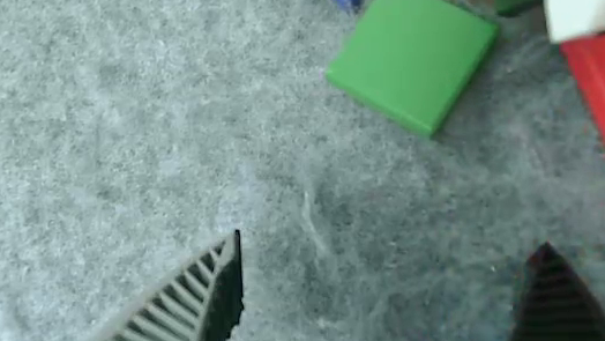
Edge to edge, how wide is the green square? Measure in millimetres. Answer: approx. 35 mm
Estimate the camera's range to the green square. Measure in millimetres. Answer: approx. 144 mm
